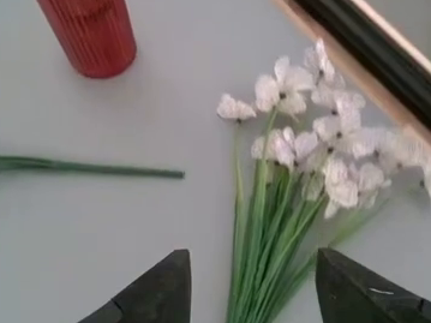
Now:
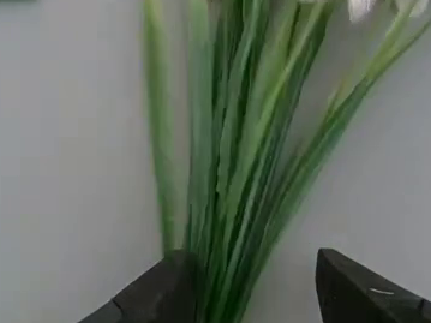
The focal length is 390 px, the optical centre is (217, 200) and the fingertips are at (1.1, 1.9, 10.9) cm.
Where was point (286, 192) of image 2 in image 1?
[286, 292]
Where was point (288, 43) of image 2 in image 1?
[296, 223]
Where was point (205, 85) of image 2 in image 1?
[258, 235]
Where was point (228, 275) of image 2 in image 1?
out of view
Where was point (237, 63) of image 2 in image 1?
[272, 228]
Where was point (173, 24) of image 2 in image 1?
[247, 204]
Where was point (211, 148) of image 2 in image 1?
[256, 263]
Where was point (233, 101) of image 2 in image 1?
[268, 245]
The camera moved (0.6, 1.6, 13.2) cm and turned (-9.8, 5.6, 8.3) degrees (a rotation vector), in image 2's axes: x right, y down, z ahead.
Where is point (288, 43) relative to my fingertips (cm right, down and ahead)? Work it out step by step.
Same point in image 1: (296, 223)
Lens distortion: small
Without the rotation = (296, 223) rotated by (9.8, -5.6, -8.3) degrees = (255, 148)
Parallax in y = 148 - 43 = 105 px
Pixels from centre = 148 - 200 = -52 px
Depth = (focal length × move down - pixels from centre × move ahead) / parallax = (390 × 1.6 - (-52) × 13.2) / 105 = (624 - (-686.4)) / 105 = 1310.4 / 105 = 12.5 cm
Right of the camera = (x - centre x) × depth / focal length = (288 - 217) × 12.5 / 390 = 2.3 cm
Down from the camera = (y - centre y) × depth / focal length = (43 - 200) × 12.5 / 390 = -5.0 cm
Offset = (right, down, depth) - fingertips = (2.3, -5.0, 12.5) - (1.1, 1.9, 10.9) = (1.2, -6.9, 1.6) cm
Is that point where the fingertips would close? no
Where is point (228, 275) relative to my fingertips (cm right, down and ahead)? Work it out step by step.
Same point in image 1: out of view, so can't triangulate
Depth by eye ≈ 10.9 cm
Right of the camera = (x - centre x) × depth / focal length = (228 - 217) × 10.9 / 390 = 0.3 cm
Down from the camera = (y - centre y) × depth / focal length = (275 - 200) × 10.9 / 390 = 2.1 cm
Offset = (right, down, depth) - fingertips = (0.3, 2.1, 10.9) - (1.1, 1.9, 10.9) = (-0.8, 0.2, 0.0) cm
Is that point where the fingertips would close? yes
